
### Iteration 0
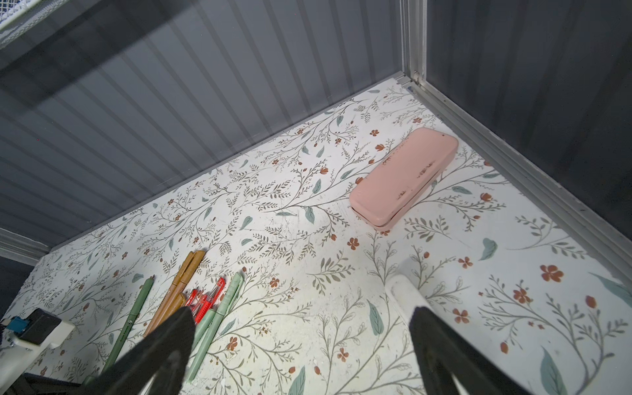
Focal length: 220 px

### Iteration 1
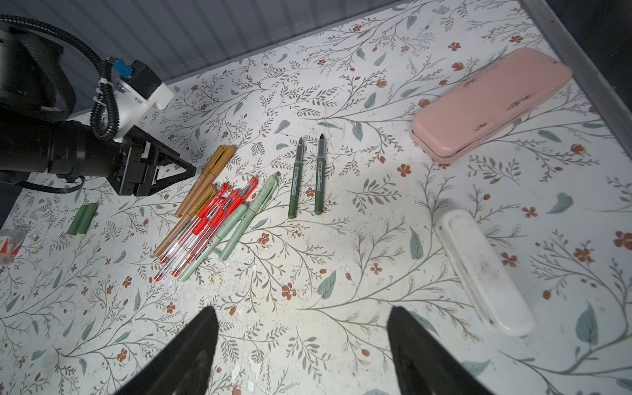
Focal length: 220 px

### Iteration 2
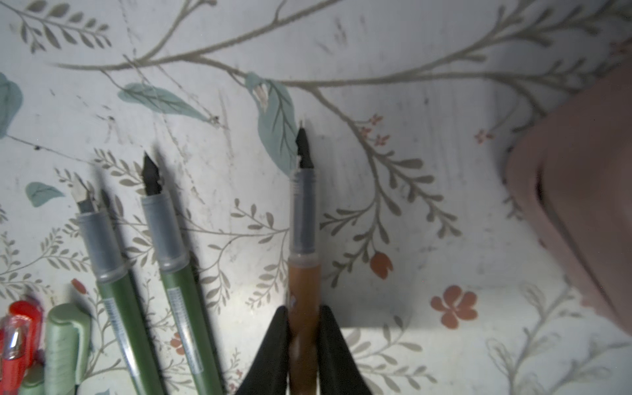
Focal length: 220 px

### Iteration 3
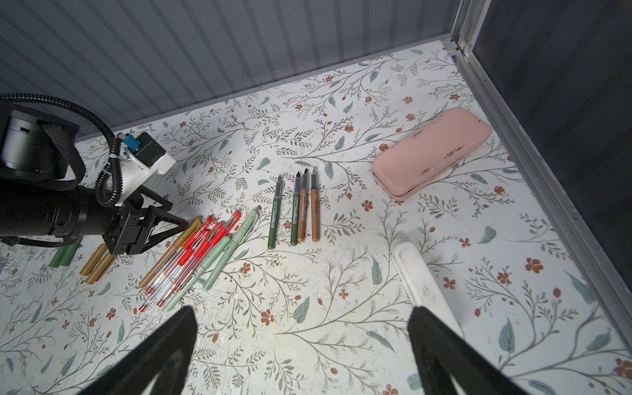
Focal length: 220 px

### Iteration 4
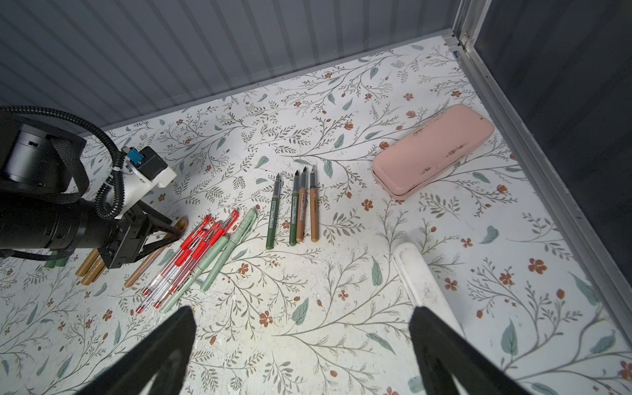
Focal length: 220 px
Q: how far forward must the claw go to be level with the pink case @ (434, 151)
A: 24.1 centimetres
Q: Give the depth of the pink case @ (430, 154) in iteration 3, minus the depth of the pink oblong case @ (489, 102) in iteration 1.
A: 5.8 centimetres
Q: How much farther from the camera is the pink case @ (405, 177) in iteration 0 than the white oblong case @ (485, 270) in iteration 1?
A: 11.0 centimetres
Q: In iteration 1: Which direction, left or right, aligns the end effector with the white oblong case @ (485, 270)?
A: Right
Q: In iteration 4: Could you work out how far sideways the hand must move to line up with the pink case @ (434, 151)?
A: 17.8 centimetres right
